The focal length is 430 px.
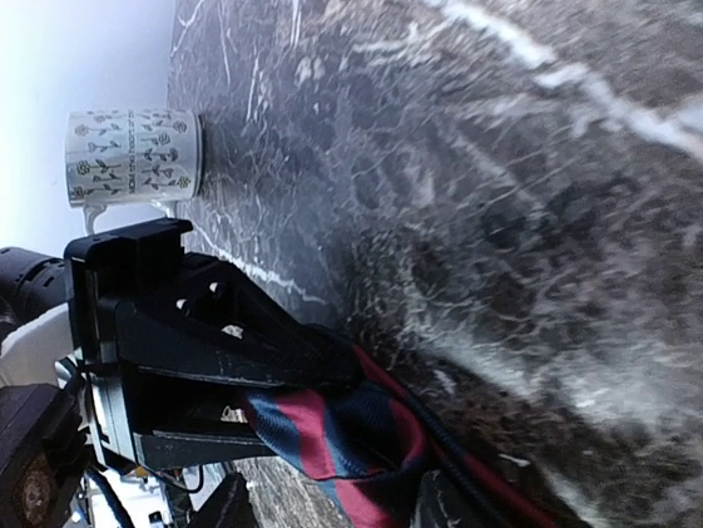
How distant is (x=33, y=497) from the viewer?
0.252 ft

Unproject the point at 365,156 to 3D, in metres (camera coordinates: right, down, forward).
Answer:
(0.005, -0.035, 0.137)

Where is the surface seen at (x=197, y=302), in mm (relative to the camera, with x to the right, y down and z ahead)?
(-56, 14, 149)

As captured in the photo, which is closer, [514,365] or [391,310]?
[514,365]

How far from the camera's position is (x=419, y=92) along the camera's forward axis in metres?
0.112

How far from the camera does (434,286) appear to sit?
4.51 inches

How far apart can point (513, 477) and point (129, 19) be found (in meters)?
0.706

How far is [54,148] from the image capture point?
0.543 meters

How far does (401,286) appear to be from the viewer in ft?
0.418

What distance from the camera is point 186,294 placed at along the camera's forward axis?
0.144m

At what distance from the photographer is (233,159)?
0.879 ft

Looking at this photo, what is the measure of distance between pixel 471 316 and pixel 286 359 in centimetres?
5.8

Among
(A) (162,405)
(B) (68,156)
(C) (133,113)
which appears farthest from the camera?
(C) (133,113)

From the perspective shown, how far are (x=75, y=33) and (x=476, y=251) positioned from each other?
67.9 centimetres

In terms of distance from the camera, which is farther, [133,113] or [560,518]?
[133,113]

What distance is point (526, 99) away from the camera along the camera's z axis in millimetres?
82

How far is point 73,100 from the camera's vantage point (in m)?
0.528

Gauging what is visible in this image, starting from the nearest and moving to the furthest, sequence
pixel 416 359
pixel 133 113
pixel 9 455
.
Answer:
1. pixel 9 455
2. pixel 416 359
3. pixel 133 113

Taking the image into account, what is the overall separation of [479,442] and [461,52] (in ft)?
0.324

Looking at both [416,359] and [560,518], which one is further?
[416,359]

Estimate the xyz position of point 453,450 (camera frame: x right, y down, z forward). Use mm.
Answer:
(28, 51, 108)

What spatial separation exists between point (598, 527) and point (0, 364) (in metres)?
0.165

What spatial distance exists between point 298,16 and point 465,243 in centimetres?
13.7
